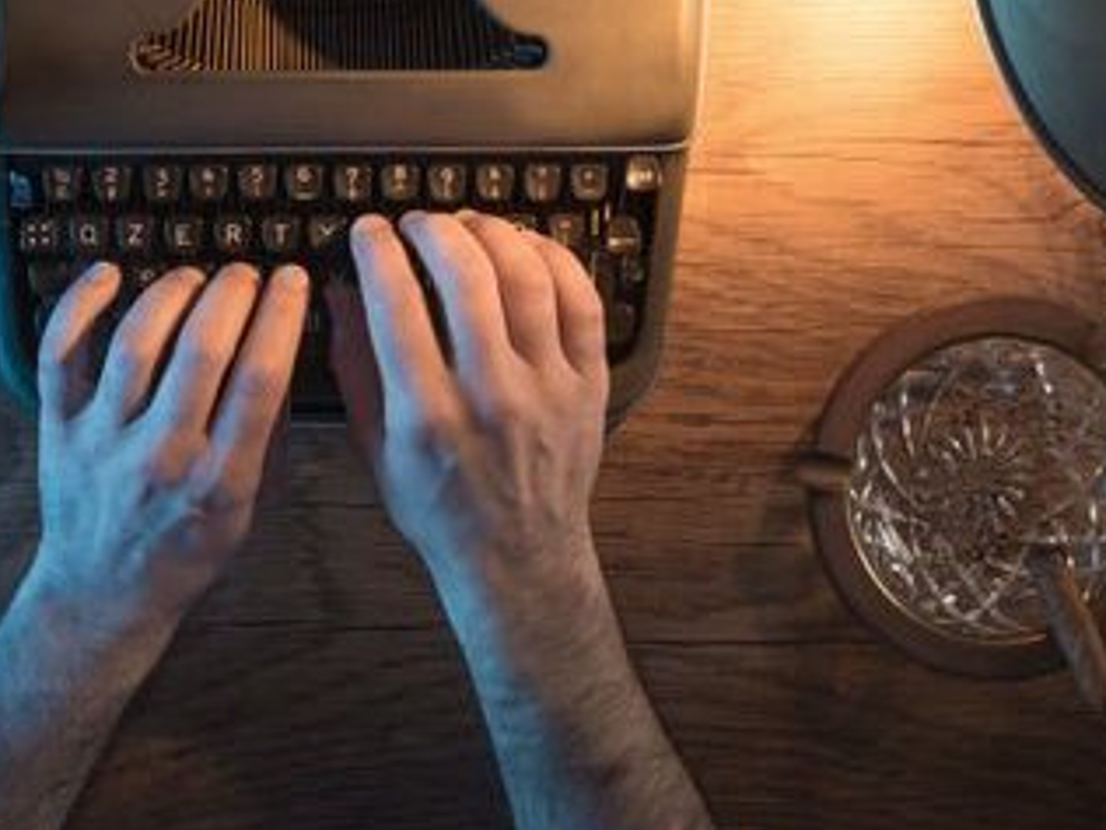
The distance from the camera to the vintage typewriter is 0.862 m.
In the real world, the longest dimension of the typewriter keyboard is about 0.241 m.
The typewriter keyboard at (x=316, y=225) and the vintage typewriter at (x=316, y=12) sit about 0.081 m from each other.
